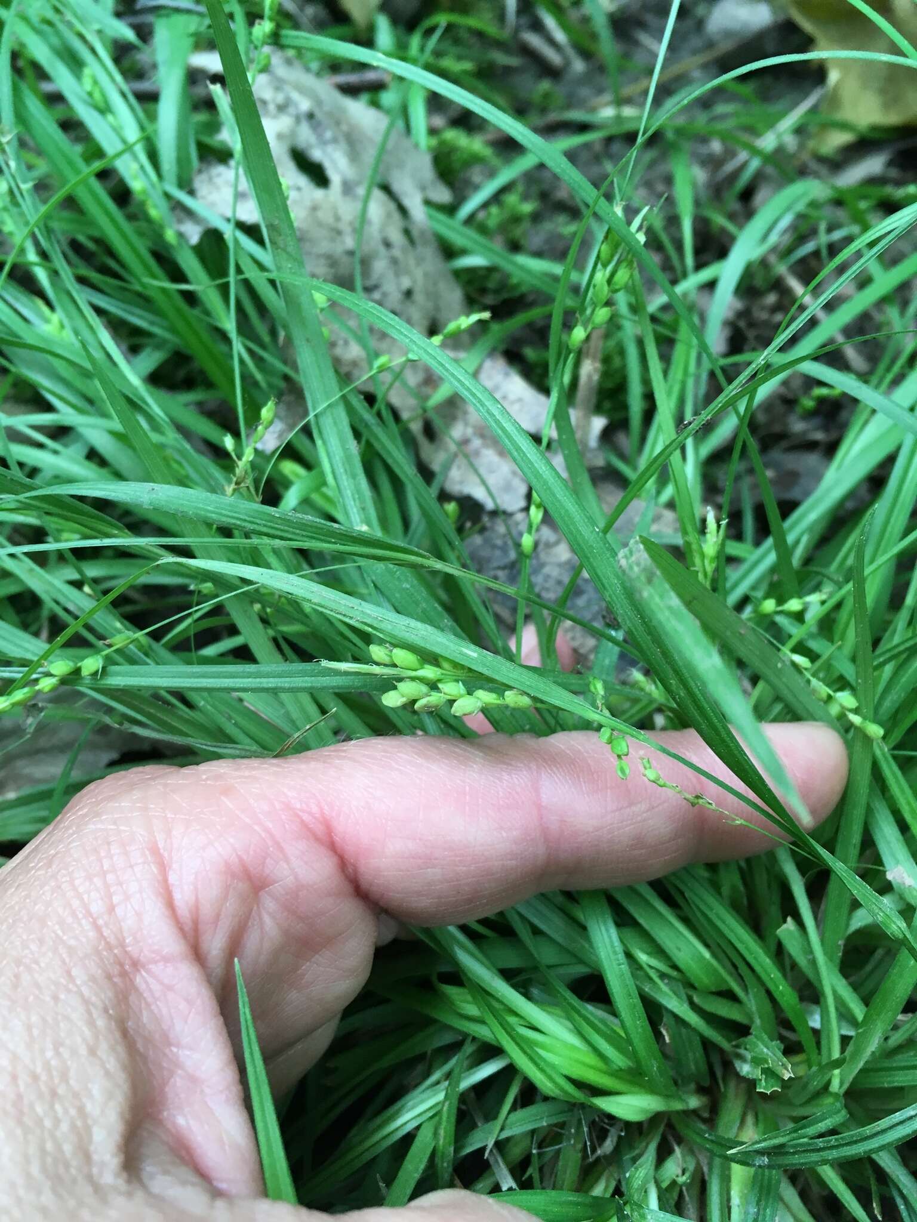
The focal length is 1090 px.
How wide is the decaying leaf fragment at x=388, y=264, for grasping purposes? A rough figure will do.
around 5 cm
